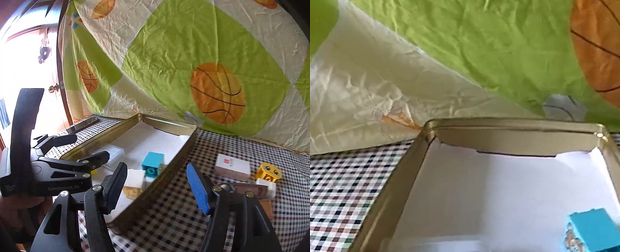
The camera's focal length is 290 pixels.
### Not the pixel distance, the real one: how far is the teal brick at (x=596, y=237) from the spot at pixel (x=523, y=82)? [centimetres]
20.3

### In terms of distance to the camera, which is greater: the spot at pixel (x=357, y=126) or the spot at pixel (x=406, y=180)?
spot at pixel (x=357, y=126)

### What's the extra depth of the spot at pixel (x=534, y=212) beyond the teal brick at (x=596, y=237)? [centimetres]
7.2

### How much more remote from the camera is the spot at pixel (x=507, y=67) than the spot at pixel (x=447, y=214)? [centimetres]
7.6

